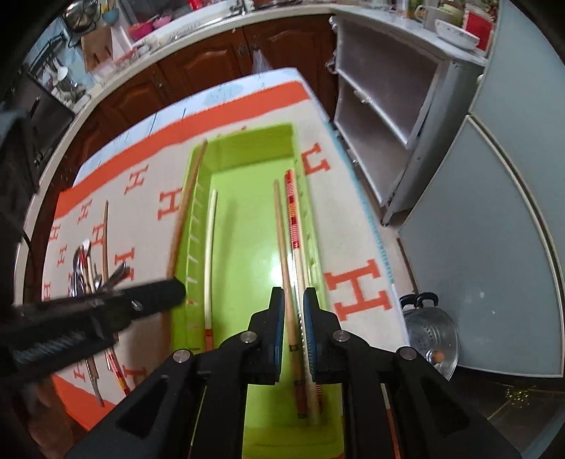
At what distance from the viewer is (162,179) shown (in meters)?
0.261

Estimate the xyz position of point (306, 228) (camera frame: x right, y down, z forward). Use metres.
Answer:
(0.012, -0.011, 0.184)

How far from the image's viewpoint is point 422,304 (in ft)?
1.776

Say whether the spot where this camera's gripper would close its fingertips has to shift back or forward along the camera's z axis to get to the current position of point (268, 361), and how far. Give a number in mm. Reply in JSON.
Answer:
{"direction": "back", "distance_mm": 60}

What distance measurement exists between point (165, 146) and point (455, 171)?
1.958ft

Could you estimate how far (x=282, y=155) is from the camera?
0.236 meters

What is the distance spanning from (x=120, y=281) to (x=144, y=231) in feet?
0.241

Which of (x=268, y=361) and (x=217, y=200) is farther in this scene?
(x=217, y=200)

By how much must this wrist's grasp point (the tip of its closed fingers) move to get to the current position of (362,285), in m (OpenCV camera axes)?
(0.057, -0.001, 0.040)

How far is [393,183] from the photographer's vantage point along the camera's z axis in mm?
686

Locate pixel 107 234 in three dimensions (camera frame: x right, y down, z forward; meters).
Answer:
(-0.283, -0.011, 0.243)

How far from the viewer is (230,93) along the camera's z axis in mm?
340

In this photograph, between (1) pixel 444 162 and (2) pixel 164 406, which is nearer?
(2) pixel 164 406

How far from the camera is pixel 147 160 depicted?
289 mm

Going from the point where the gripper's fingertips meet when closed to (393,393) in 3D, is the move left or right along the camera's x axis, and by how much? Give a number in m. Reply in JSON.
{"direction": "right", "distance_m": 0.034}

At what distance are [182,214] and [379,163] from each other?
0.756 metres

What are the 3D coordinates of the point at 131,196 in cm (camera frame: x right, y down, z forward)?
(-24.9, -7.0, 26.2)

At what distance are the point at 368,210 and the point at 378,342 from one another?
11.9 centimetres

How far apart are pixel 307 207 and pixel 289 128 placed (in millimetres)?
100

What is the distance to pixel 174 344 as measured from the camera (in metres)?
0.134

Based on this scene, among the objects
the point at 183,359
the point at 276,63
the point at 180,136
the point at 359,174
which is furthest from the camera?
the point at 359,174

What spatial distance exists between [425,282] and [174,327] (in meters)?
0.759

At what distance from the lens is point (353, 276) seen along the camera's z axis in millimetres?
174

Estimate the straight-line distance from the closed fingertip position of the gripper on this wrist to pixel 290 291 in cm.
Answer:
4.9

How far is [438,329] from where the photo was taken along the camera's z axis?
504 millimetres

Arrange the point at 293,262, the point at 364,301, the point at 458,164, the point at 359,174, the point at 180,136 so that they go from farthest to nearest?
the point at 359,174, the point at 458,164, the point at 180,136, the point at 293,262, the point at 364,301
